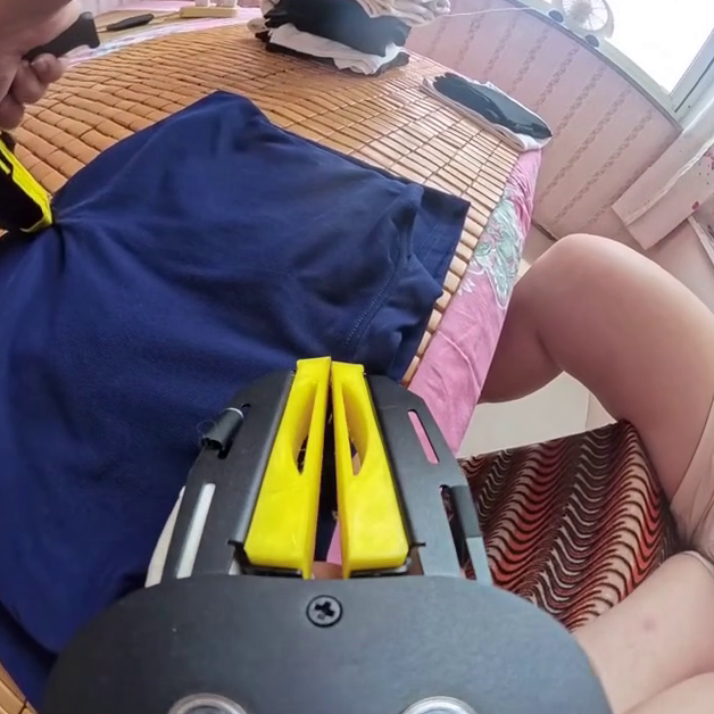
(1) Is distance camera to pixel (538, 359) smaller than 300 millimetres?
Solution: No
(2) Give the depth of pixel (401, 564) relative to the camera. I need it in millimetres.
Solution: 61
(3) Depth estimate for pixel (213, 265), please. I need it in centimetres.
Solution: 22.2
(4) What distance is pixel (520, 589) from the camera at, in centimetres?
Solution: 30.8
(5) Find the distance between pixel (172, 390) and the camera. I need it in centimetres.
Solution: 17.2
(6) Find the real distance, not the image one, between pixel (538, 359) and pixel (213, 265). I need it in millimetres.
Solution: 458
